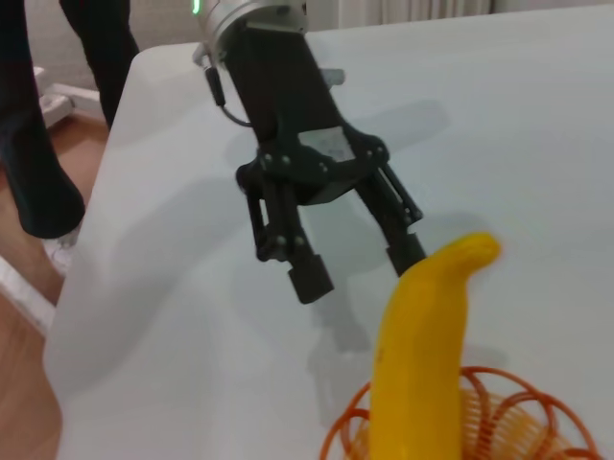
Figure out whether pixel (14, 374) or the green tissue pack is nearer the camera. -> Not in this picture
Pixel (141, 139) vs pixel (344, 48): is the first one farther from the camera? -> No
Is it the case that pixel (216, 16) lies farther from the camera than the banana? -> Yes
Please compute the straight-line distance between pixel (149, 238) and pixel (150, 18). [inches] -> Roughly 60.1 inches
